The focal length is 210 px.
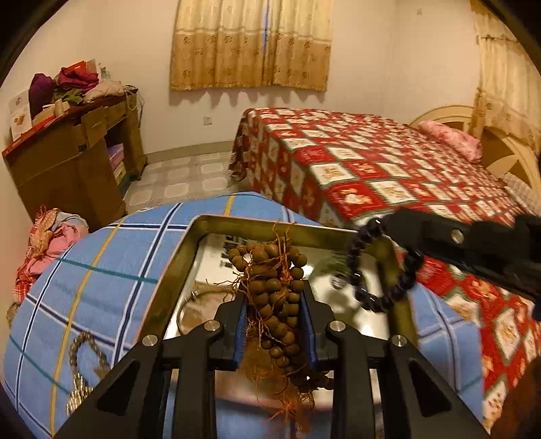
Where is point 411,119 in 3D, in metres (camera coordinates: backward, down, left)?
(-1.734, -1.304, -1.597)

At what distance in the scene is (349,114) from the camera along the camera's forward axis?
3.732 ft

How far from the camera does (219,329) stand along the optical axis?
2.86 inches

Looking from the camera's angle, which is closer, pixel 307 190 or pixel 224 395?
pixel 224 395

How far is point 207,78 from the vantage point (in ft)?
4.536

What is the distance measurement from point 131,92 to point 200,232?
1789 millimetres

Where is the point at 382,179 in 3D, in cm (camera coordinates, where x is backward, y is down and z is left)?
(-40.9, -11.9, -24.5)

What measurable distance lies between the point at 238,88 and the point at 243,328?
2.074 meters

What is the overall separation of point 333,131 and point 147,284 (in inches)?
30.89

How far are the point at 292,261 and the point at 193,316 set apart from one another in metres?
0.116

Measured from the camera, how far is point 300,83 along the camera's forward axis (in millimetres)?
1639

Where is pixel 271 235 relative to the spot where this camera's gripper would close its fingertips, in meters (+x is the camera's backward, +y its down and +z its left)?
(-0.079, -0.032, 0.001)

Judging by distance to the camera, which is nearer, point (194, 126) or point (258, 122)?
point (258, 122)

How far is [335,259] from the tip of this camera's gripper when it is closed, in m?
0.103

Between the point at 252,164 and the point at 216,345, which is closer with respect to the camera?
the point at 216,345

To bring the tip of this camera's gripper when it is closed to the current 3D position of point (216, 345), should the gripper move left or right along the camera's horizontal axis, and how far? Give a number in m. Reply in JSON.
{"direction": "left", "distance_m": 0.021}

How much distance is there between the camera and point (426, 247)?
7.6 cm

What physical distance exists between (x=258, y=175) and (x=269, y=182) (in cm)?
17.3

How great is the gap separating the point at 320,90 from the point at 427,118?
1.200 m

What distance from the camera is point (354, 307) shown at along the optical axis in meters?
0.179

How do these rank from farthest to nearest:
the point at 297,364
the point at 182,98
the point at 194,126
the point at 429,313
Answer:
1. the point at 194,126
2. the point at 182,98
3. the point at 429,313
4. the point at 297,364

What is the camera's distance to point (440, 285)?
0.690 feet

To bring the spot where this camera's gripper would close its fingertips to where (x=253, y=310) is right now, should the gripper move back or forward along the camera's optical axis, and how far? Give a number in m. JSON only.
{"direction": "back", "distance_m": 0.029}

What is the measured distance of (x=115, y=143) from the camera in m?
1.165

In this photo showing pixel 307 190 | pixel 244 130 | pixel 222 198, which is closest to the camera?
pixel 222 198

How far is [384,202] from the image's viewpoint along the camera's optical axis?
0.346 meters

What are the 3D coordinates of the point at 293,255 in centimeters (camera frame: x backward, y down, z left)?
(-10.9, 1.2, -1.1)
